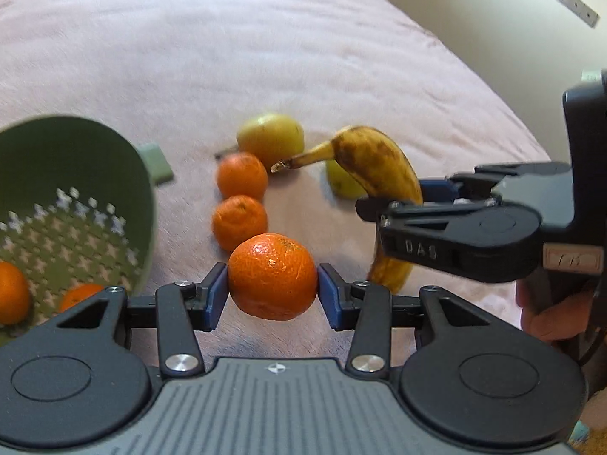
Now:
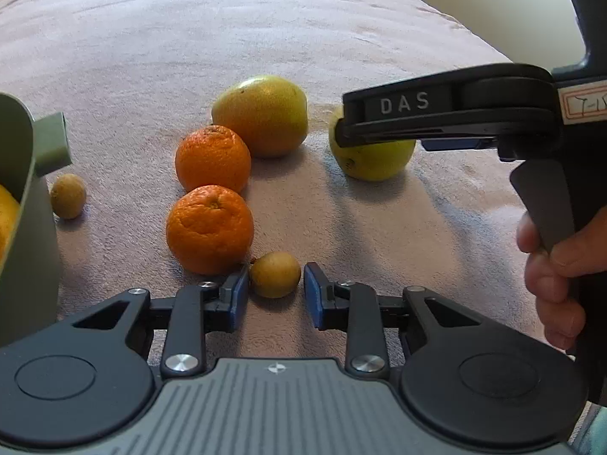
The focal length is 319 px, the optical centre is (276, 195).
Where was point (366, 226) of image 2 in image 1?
[340, 224]
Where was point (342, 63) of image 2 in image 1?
[329, 91]
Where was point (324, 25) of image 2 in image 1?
[315, 49]
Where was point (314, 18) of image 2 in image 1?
[306, 42]
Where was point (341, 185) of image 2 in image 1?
[324, 195]
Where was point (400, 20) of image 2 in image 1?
[381, 41]
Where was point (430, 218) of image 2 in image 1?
hidden
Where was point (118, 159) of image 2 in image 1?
hidden
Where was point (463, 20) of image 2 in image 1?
[443, 29]
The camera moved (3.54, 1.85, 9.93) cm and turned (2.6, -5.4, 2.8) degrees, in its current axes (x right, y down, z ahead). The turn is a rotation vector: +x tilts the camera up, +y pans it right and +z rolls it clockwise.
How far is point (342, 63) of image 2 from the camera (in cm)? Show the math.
Match in image 1: (329, 91)
Lens distortion: too large to triangulate
Depth by eye ≈ 35.5 cm
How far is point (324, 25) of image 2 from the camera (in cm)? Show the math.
Match in image 1: (315, 49)
Lens distortion: too large to triangulate
Depth by eye ≈ 44.6 cm
